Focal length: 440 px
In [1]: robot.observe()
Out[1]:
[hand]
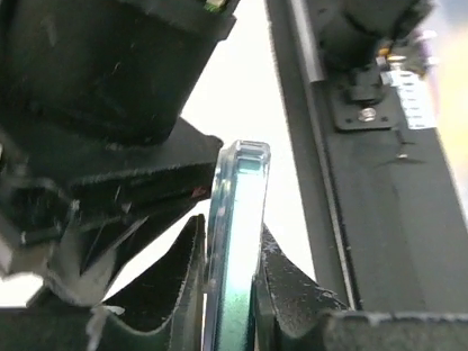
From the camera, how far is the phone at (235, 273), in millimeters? 96
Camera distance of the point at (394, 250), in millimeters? 404
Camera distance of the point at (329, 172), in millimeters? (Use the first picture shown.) 422
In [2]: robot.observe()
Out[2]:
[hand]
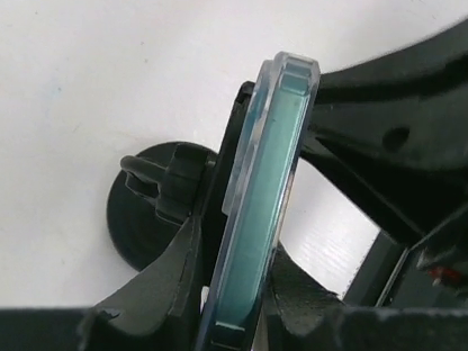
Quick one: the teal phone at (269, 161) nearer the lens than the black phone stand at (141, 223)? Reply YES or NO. YES
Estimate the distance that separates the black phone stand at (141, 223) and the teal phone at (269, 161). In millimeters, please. 241
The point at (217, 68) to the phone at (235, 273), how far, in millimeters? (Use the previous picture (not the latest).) 364
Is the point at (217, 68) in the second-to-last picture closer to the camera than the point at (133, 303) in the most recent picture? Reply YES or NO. NO
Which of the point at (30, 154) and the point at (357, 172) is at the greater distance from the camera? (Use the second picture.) point at (30, 154)
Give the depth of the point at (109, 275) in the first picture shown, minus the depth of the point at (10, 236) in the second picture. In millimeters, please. -161
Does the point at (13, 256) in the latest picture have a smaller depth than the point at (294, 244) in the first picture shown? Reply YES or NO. YES
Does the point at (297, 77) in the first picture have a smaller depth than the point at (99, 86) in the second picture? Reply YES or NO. NO
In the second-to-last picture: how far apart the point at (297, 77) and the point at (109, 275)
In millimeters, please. 333
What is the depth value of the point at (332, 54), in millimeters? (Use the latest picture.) 399
